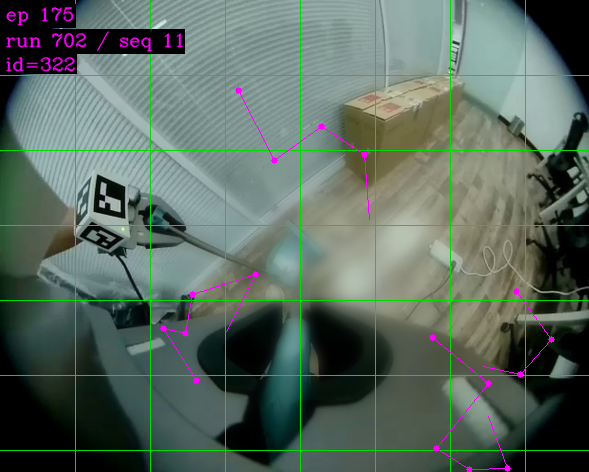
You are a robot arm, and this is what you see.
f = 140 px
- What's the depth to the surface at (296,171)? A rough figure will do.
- About 31 in.
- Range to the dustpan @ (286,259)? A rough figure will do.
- About 32 in.
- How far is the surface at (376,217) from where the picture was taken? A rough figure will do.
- About 30 in.
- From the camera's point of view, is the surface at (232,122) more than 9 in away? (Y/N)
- Y.
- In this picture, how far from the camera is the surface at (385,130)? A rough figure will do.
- About 18 in.
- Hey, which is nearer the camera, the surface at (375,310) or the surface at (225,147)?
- The surface at (225,147).
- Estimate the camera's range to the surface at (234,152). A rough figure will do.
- About 20 in.
